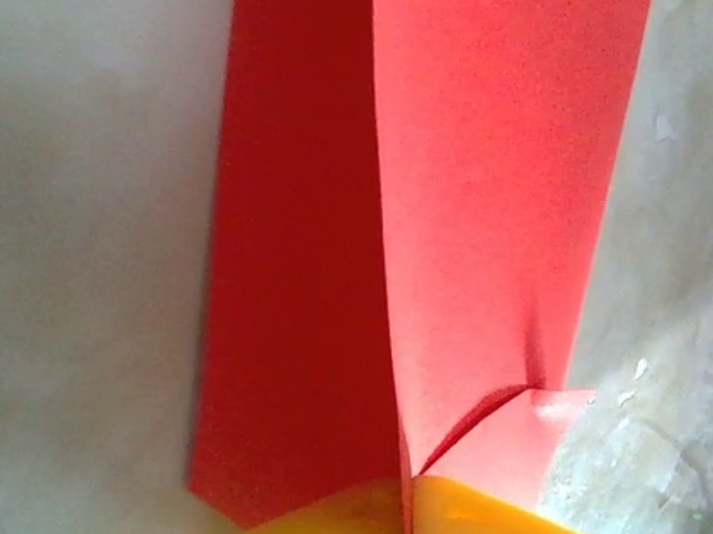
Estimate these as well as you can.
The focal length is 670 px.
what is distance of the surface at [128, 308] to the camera The depth is 71 mm.
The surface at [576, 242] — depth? Maybe 134 mm.
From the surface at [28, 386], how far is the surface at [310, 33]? My estimate is 45 mm.
